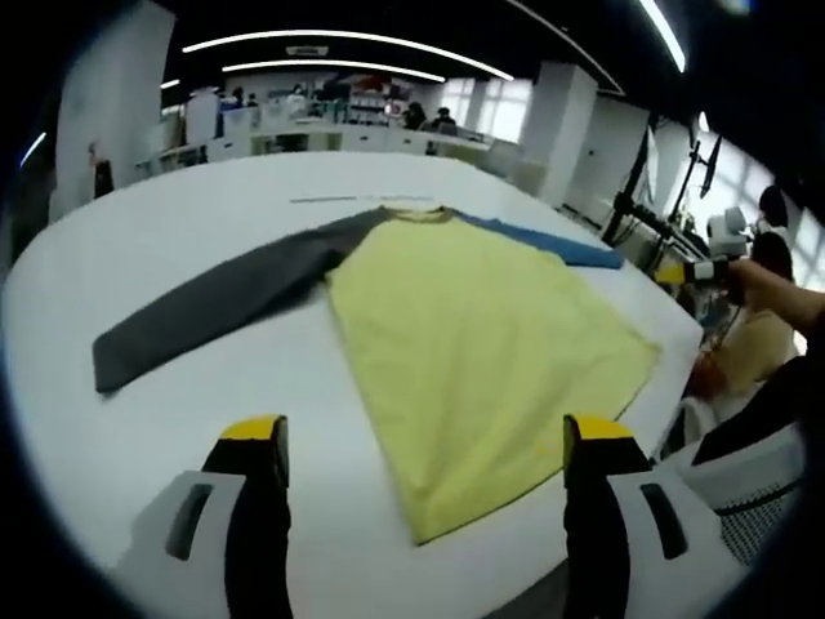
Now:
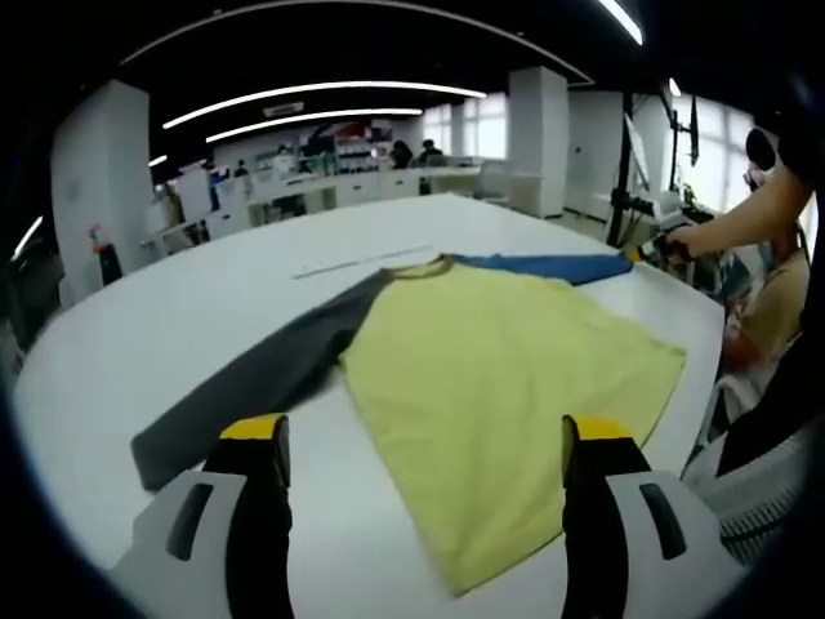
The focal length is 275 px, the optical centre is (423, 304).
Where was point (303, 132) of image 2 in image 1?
[321, 76]
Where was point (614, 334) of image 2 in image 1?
[596, 314]
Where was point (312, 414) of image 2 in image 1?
[291, 324]
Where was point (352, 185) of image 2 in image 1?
[359, 135]
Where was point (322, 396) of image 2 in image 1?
[304, 307]
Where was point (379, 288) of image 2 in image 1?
[375, 222]
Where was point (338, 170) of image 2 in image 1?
[347, 120]
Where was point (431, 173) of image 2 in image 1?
[440, 139]
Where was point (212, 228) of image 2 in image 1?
[211, 155]
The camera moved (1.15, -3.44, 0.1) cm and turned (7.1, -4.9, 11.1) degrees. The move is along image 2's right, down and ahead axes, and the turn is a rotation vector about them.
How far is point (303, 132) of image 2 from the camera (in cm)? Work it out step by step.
Match in image 1: (321, 76)
Lens distortion: too large to triangulate
Depth ≈ 449.5 cm
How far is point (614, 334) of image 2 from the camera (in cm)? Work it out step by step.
Match in image 1: (596, 314)
Lens distortion: too large to triangulate
Depth ≈ 28.8 cm
